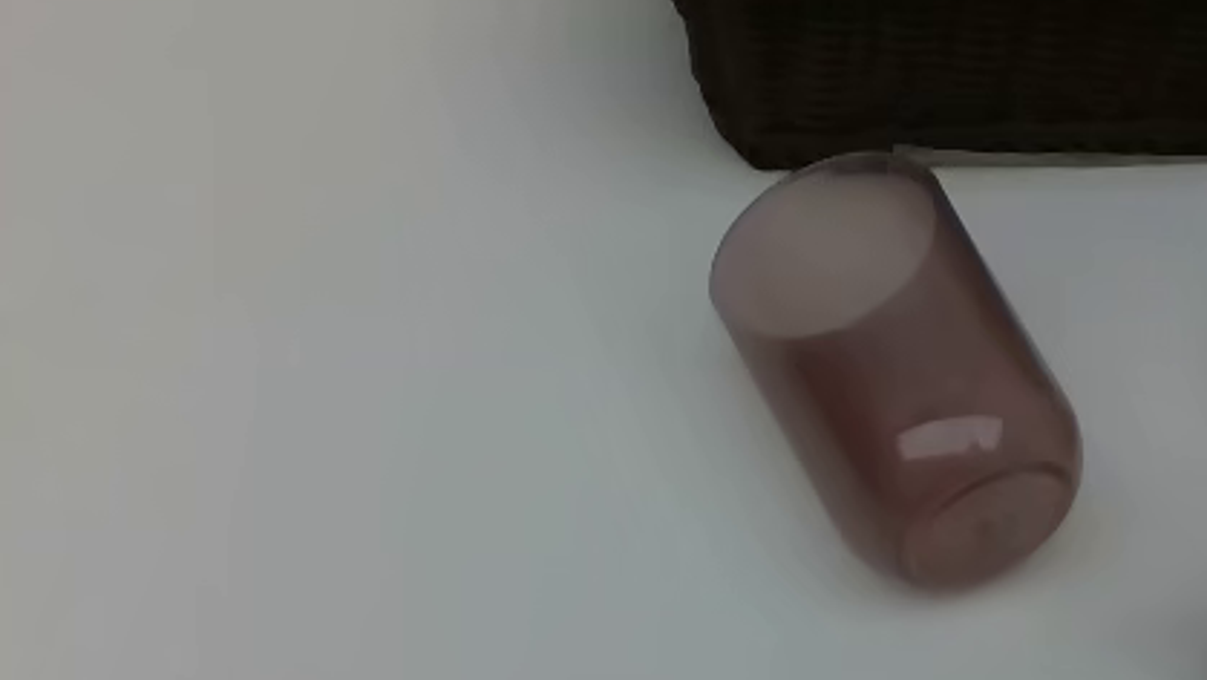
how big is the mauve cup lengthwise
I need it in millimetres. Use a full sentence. The overall length of the mauve cup works out to 113 mm.
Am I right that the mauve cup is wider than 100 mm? no
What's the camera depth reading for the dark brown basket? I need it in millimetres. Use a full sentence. The distance from the camera to the dark brown basket is 480 mm.
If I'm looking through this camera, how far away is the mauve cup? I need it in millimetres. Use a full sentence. The camera is separated from the mauve cup by 408 mm.
